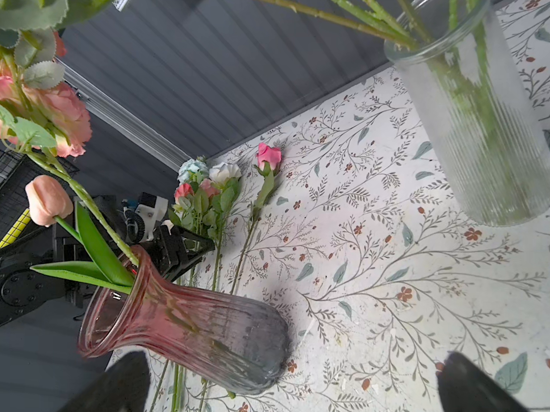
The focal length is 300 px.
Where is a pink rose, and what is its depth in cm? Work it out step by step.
Pixel: (49, 201)
Endpoints: (34, 179), (55, 216)
Span in the image = √((55 - 34)² + (216 - 179)²) = 43 px
True span ≈ 3.8 cm
Depth = focal length · true span / span in the image = 300 · 3.8 / 43 = 26.5 cm
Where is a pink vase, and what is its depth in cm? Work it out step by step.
Pixel: (222, 333)
Endpoints: (93, 297), (288, 343)
Span in the image = √((288 - 93)² + (343 - 297)²) = 200 px
True span ≈ 22.1 cm
Depth = focal length · true span / span in the image = 300 · 22.1 / 200 = 33.1 cm
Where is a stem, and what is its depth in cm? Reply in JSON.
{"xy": [413, 19], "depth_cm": 21.3}
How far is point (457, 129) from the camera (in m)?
0.228
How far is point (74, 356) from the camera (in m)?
0.697
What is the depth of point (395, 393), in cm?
28.2
